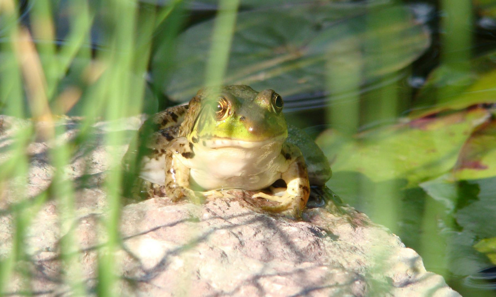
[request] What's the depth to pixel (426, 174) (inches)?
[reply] 10.1
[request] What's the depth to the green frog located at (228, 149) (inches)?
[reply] 8.3
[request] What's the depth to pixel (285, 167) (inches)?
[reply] 9.0
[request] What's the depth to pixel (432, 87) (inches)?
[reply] 12.1
